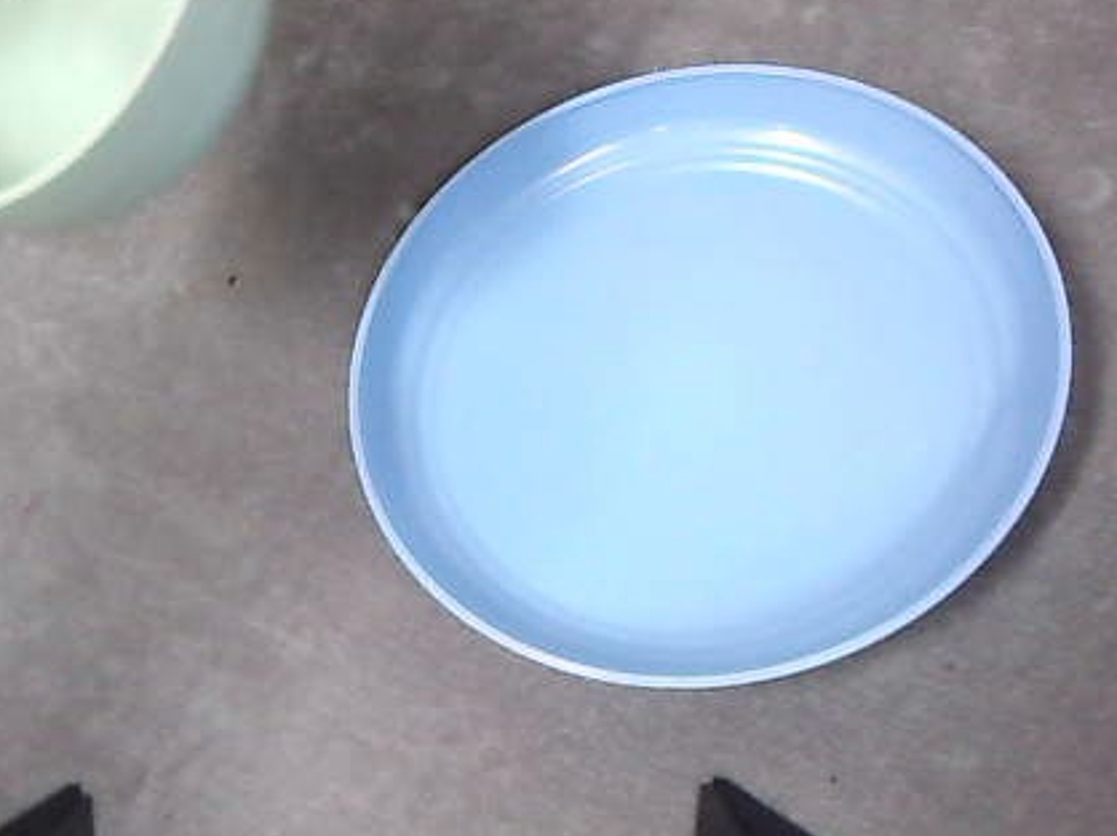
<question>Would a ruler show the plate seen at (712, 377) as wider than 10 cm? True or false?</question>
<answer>true</answer>
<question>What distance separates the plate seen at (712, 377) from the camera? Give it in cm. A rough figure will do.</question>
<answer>I'd estimate 36 cm.</answer>
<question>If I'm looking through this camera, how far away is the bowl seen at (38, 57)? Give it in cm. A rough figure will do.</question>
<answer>It's about 36 cm away.</answer>
